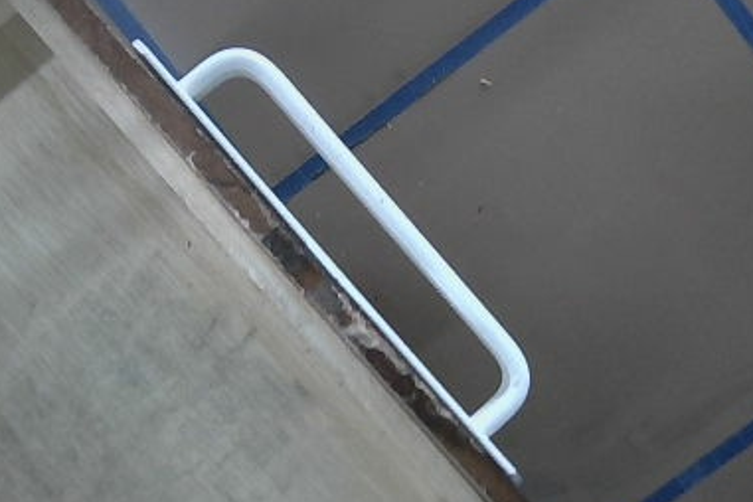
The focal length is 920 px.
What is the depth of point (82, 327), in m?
0.35
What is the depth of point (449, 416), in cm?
29.4
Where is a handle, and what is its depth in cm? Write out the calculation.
Position in the image: (238, 62)
Edge pixels: (207, 58), (514, 412)
Size in the image = √((514 − 207)² + (412 − 58)²) = 469 px
Physical size ≈ 16.2 cm
Depth = focal length × physical size / size in the image = 920 × 16.2 / 469 = 31.8 cm
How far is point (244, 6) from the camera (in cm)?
45.7
